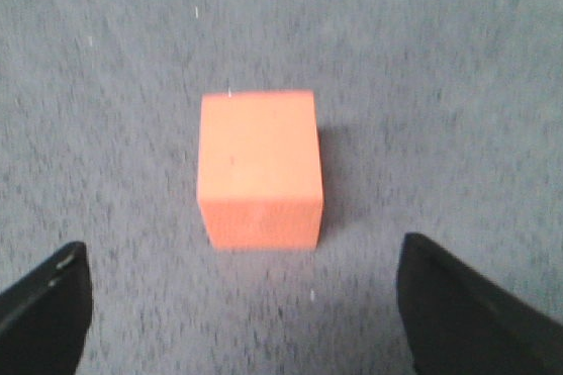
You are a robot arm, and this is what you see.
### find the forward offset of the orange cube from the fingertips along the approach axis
112 mm.

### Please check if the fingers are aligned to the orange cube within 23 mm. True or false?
false

